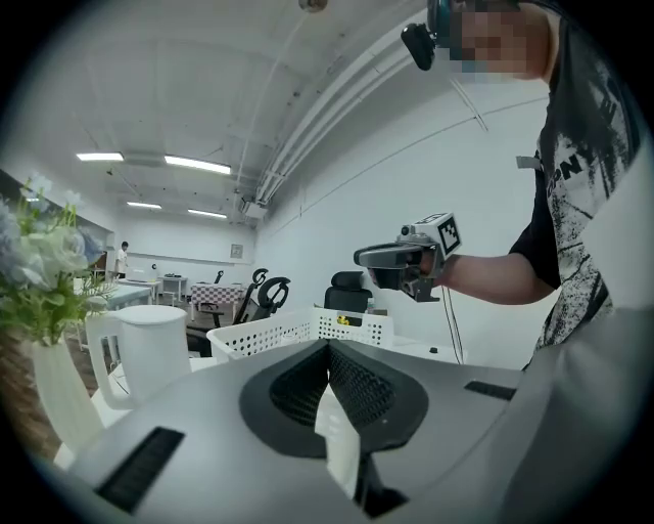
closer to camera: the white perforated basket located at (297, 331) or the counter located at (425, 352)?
the white perforated basket
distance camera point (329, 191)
about 75.3 inches
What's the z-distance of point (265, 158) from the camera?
about 113.3 inches
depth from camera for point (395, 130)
about 43.5 inches
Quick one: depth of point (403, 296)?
about 40.7 inches
